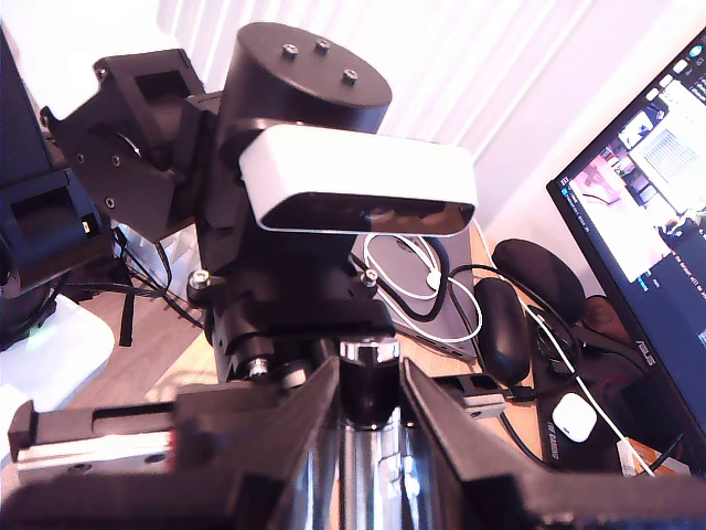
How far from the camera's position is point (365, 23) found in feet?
2.737

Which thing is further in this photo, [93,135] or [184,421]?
[93,135]

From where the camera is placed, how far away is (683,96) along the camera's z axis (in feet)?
2.027

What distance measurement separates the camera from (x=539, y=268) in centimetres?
80.5

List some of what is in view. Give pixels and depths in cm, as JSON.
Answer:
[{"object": "silver barrel", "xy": [370, 381], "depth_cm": 11.7}]

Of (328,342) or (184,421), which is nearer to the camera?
(184,421)

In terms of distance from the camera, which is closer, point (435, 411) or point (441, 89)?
point (435, 411)

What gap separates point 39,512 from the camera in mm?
52

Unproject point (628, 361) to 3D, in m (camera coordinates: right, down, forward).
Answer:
(0.414, 0.149, 0.778)

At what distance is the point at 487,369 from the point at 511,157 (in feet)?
1.337

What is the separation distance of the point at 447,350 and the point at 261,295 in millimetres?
481

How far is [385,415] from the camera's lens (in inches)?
4.64

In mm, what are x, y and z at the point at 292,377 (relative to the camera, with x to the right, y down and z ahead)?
(-21, 36, 161)

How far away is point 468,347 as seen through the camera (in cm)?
64.4

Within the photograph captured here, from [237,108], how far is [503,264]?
71.4 cm

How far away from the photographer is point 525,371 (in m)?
0.636

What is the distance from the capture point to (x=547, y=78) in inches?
31.07

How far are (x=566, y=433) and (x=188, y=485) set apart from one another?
0.631 metres
